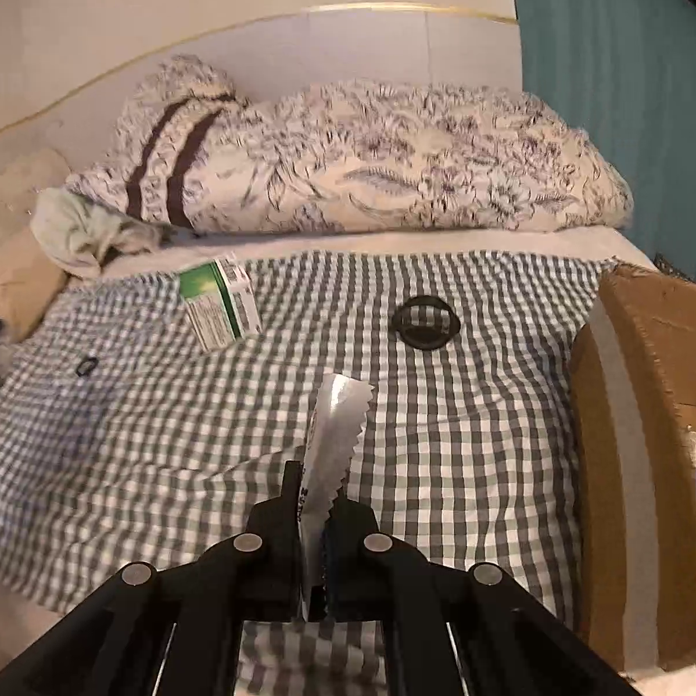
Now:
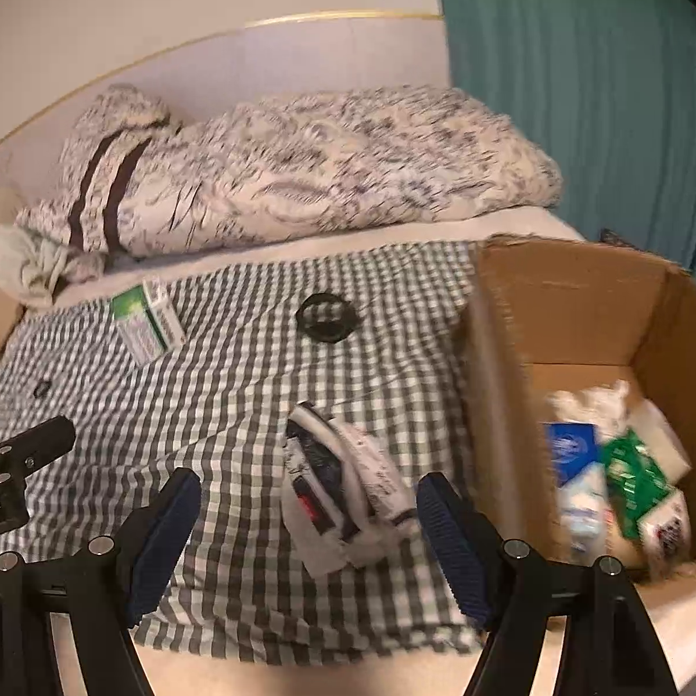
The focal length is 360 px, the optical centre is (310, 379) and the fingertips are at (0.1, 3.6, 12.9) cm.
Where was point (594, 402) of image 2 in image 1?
out of view
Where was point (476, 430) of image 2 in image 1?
[584, 465]
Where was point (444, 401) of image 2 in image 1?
[549, 428]
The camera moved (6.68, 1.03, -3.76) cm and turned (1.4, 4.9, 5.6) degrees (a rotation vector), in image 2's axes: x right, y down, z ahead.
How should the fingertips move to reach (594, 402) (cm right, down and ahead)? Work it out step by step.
Match in image 1: out of view, so can't triangulate
Depth by eye ≈ 19.3 cm
Right of the camera ≈ 19.8 cm
Down from the camera ≈ 1.6 cm
Offset = (right, down, depth) - fingertips = (19.8, 1.6, 19.3) - (0.1, 3.6, 12.9) = (19.7, -2.0, 6.4) cm
Between the fingers? no
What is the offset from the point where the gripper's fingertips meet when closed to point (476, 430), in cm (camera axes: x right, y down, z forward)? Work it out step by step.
Match in image 1: (584, 465)
Lens distortion: too large to triangulate
Depth by eye ≈ 25.3 cm
Right of the camera ≈ 12.7 cm
Down from the camera ≈ 3.9 cm
Offset = (right, down, depth) - fingertips = (12.7, 3.9, 25.3) - (0.1, 3.6, 12.9) = (12.6, 0.3, 12.4) cm
Between the fingers? no
